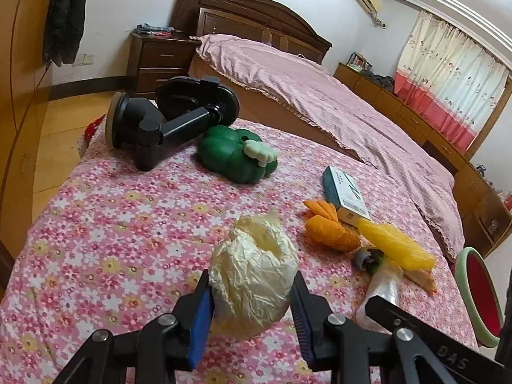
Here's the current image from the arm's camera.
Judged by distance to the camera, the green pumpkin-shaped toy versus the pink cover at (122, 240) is farther.
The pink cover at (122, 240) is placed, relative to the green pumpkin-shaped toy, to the left in this shot.
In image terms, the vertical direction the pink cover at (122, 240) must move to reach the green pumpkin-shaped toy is up.
